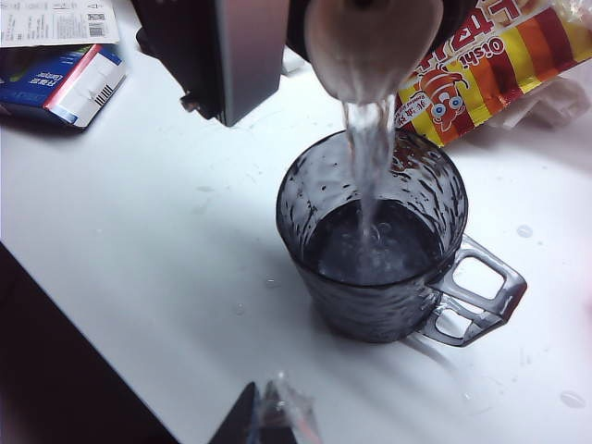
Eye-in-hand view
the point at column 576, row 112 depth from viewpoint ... 273 mm
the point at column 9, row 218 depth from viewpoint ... 330 mm
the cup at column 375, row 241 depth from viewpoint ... 251 mm
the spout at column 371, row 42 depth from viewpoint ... 124 mm
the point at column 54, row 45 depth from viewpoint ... 377 mm
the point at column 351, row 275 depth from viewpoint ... 249 mm
